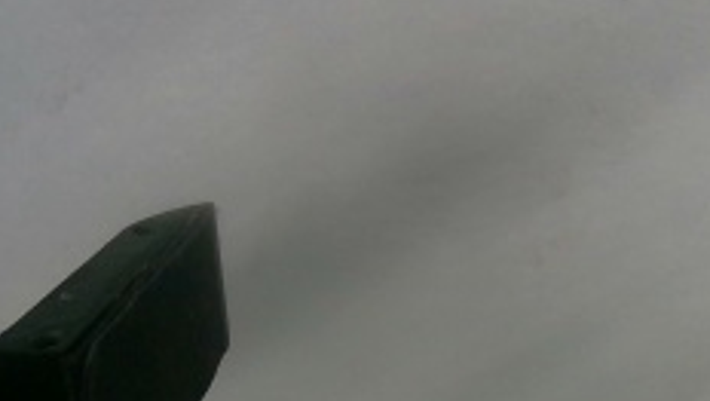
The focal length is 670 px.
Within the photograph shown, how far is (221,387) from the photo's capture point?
0.552ft

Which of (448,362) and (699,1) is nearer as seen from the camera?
(699,1)

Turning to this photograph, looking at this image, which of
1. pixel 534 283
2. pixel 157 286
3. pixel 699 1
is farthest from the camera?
pixel 534 283

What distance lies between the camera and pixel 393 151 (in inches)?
5.85

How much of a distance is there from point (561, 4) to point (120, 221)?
4.29 inches

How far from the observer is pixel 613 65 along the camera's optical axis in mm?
140

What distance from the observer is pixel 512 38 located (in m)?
0.140

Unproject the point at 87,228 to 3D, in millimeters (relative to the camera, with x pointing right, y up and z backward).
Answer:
(-60, -6, -157)

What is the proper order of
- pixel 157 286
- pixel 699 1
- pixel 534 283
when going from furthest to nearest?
pixel 534 283 > pixel 699 1 > pixel 157 286

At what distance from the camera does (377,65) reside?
0.470 ft

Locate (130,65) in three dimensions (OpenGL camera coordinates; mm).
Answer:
(-47, 29, -146)

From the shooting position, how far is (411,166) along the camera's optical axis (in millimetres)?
150

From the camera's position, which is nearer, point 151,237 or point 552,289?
point 151,237

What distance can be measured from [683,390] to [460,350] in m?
0.059

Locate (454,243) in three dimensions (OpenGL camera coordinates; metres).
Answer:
(0.024, -0.010, -0.154)

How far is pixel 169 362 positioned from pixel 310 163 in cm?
7.2

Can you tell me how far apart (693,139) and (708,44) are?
2.1 cm

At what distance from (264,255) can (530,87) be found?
0.235ft

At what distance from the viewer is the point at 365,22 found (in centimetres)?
14.1

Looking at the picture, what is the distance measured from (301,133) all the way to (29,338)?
88mm

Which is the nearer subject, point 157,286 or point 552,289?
point 157,286

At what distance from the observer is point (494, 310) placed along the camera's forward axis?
15.9 cm

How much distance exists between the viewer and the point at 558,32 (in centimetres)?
13.9
